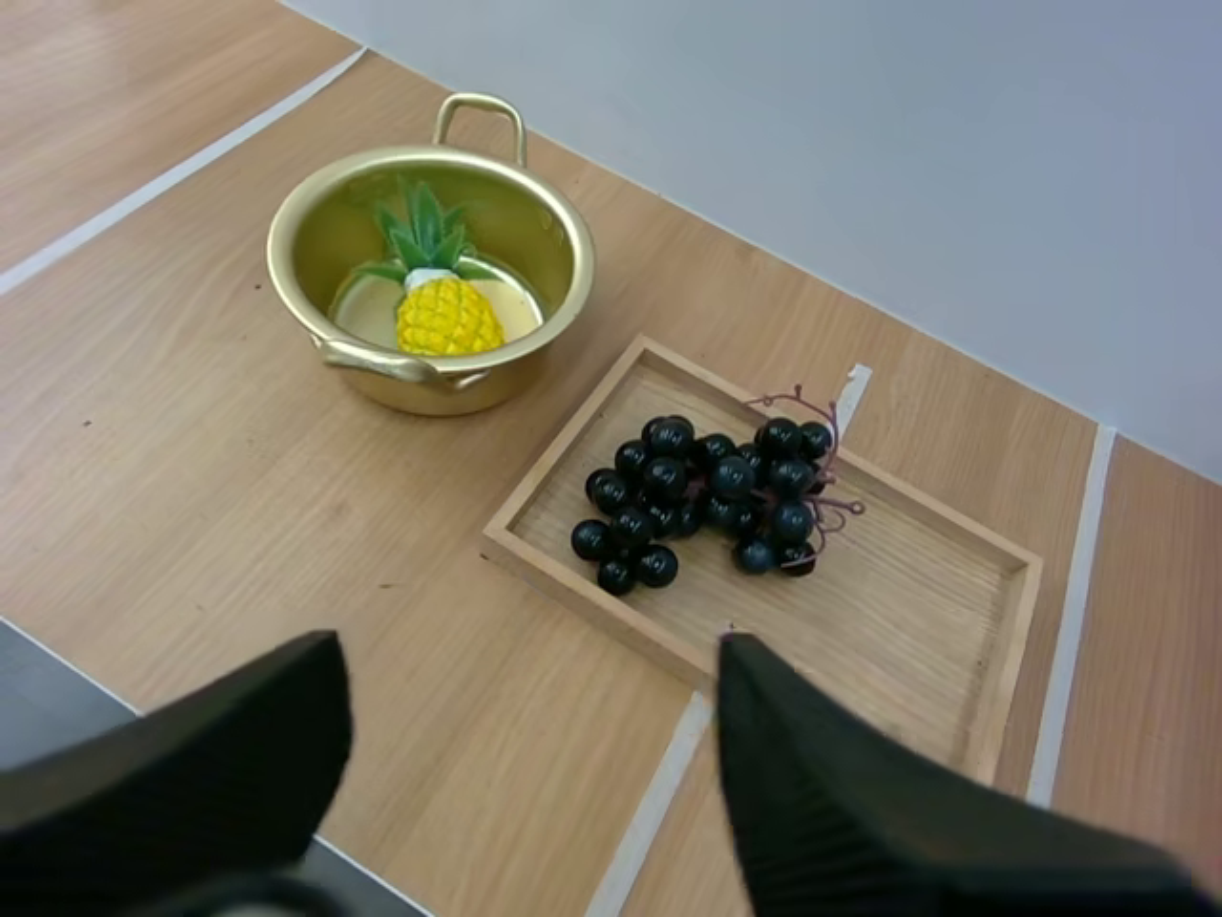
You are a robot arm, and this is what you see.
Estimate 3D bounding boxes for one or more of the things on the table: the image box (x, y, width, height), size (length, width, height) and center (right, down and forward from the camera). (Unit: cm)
- gold metal pot: [267, 94, 327, 321], [16.6, 16.2, 9.2], [-9.4, -9.8, 40.6] cm

